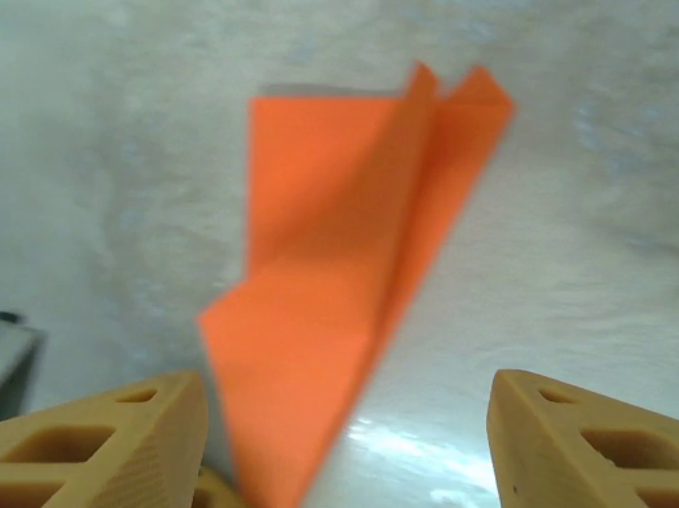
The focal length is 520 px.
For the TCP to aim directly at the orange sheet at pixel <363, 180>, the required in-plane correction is 0.4 centimeters right and 1.1 centimeters up.
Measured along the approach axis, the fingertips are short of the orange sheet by 7.2 centimeters.
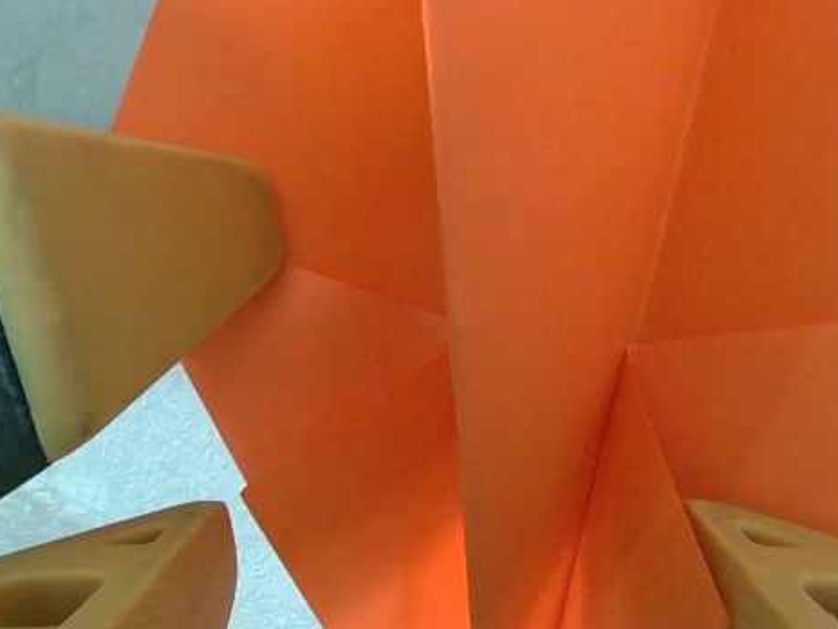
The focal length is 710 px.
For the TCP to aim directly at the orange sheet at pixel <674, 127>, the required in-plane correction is 2.7 centimeters right and 5.0 centimeters up.
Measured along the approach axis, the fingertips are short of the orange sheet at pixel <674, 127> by 1.8 centimeters.
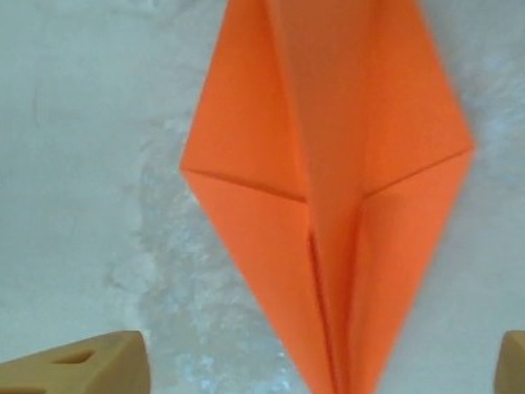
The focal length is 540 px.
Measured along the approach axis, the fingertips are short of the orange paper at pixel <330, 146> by 12.9 centimeters.
